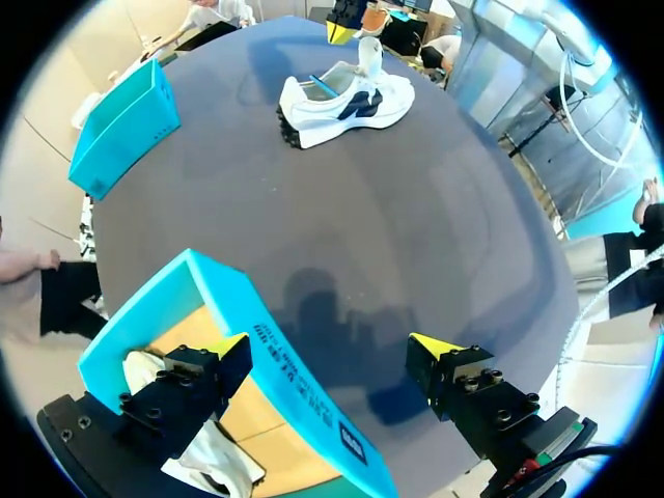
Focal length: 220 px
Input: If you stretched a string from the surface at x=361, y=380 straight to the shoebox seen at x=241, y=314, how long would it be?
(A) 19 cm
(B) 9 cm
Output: A
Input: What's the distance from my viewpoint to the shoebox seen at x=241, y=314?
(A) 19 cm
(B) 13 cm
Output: A
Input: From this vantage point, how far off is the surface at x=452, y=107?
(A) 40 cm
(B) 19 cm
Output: A
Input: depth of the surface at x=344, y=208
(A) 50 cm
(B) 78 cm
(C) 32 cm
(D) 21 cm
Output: C
